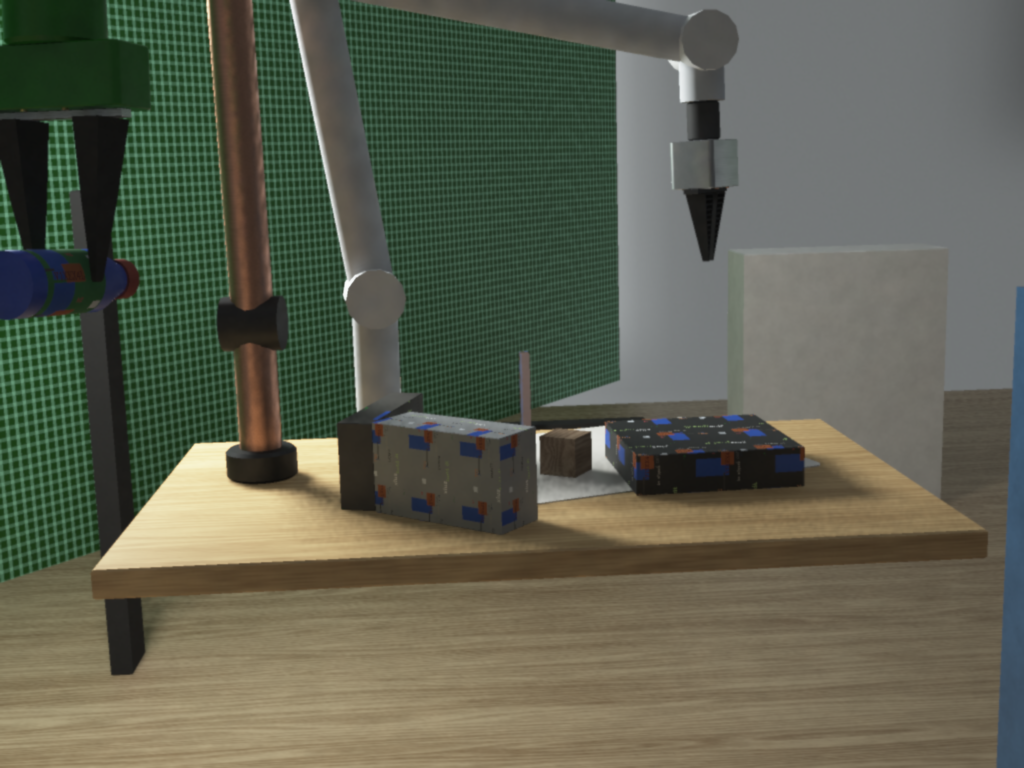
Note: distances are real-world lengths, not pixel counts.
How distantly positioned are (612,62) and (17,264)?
587.2 centimetres

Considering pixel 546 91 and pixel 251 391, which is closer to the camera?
pixel 251 391

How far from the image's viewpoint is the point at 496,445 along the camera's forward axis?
1222mm

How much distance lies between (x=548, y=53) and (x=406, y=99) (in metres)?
1.101

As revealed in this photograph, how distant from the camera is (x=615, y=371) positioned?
6721mm

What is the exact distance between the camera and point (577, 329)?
6.364 metres

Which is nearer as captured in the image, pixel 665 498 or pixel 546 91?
pixel 665 498

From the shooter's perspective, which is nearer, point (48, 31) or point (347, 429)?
point (48, 31)

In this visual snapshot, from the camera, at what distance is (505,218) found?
5.762 metres

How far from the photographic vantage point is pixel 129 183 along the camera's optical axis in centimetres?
401.1

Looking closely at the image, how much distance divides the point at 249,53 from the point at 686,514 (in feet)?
2.219

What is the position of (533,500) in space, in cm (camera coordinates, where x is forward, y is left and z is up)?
(127.5, -2.1, -11.6)

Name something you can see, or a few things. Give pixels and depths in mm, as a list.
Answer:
- block (565, 452): 1440 mm
- bottle (59, 283): 870 mm

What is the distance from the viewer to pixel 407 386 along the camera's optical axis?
5261 mm

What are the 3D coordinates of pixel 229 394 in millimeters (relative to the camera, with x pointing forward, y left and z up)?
(4434, 976, -36)

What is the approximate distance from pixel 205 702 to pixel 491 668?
655 mm

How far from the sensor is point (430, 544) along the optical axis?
1214 mm

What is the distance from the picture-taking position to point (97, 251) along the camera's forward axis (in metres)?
0.896
